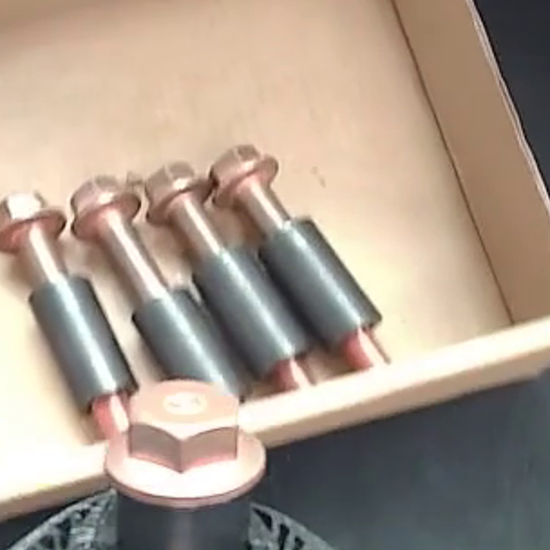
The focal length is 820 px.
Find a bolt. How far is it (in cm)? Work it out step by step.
Location: (104, 205)
Edge pixels: (80, 187), (162, 273)
Size in the image = √((162 - 80)² + (273 - 187)²) = 119 px
True size ≈ 3.5 cm
Distance from the camera = focal length · true size / size in the image = 820 · 3.5 / 119 = 24.1 cm
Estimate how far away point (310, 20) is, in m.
0.264
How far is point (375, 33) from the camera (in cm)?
26.2
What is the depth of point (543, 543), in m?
0.222
